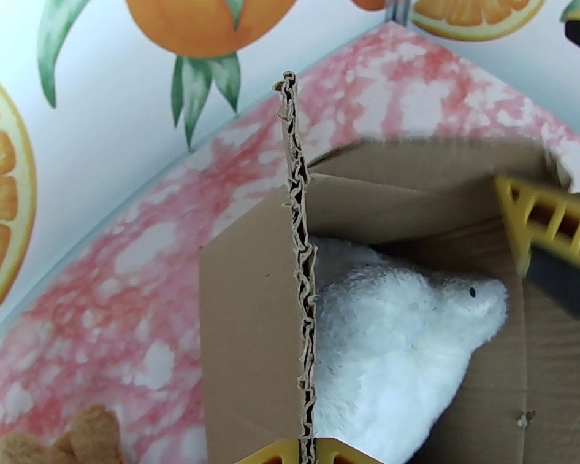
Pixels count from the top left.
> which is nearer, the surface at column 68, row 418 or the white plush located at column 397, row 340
The white plush located at column 397, row 340
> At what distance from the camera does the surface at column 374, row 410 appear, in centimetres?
17.1 centimetres
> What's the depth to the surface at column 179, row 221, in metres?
0.453 metres
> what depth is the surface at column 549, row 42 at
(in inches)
18.4 inches
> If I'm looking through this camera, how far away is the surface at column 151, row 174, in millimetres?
500 millimetres
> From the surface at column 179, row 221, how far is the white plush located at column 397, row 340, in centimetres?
33.5 centimetres
